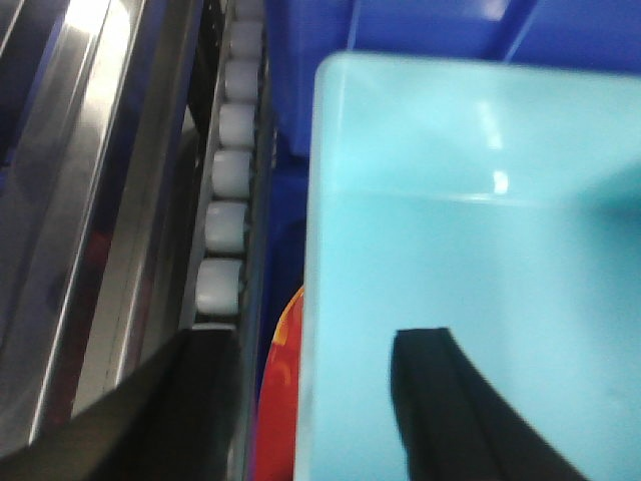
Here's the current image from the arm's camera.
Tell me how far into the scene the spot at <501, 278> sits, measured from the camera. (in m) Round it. 0.28m
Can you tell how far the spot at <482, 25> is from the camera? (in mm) 218mm
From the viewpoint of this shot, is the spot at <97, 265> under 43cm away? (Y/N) Y
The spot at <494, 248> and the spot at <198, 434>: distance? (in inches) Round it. 9in
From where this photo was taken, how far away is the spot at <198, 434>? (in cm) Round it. 8cm
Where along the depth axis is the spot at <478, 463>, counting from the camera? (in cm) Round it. 7cm
